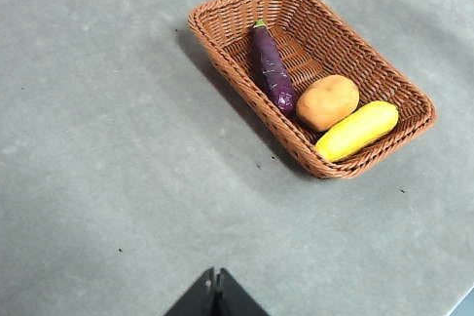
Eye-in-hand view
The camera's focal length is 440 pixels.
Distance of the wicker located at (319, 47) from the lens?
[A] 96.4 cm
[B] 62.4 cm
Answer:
B
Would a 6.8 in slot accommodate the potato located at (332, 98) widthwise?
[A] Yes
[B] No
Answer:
A
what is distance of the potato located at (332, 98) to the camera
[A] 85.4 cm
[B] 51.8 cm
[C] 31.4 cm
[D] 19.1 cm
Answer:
B
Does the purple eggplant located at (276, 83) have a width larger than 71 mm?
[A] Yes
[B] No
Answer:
B
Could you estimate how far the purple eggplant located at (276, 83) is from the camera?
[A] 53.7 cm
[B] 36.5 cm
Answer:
A
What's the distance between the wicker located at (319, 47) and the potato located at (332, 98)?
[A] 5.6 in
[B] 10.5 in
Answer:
A
